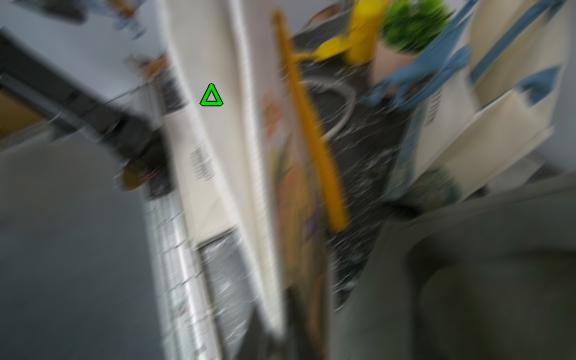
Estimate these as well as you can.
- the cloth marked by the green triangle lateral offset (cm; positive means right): -2.6
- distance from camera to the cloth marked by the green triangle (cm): 6.2
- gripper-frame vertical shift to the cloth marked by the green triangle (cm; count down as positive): -8.3
